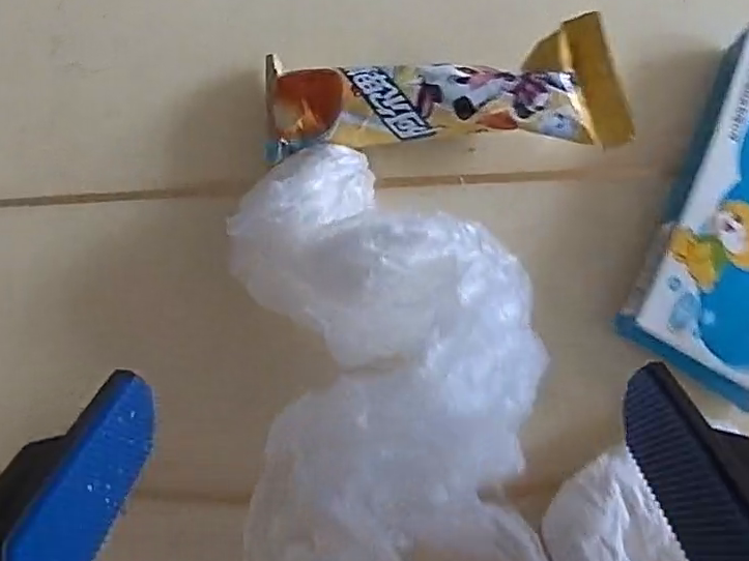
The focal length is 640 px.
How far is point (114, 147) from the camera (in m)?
0.203
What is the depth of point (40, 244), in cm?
19.8
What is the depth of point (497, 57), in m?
0.205
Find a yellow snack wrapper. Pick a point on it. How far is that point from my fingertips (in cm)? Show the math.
Where the fingertips would meet: pixel (392, 371), depth ≈ 13.1 cm
Yellow snack wrapper: pixel (563, 92), depth ≈ 16.9 cm
Forward = object depth − fingertip depth = 16.9 − 13.1 = 3.8 cm
Right of the fingertips ≈ 4.7 cm
Down from the fingertips ≈ -6.6 cm
Distance = √(forward² + right² + down²) = √(3.8² + 4.7² + (-6.6)²) = 8.9 cm
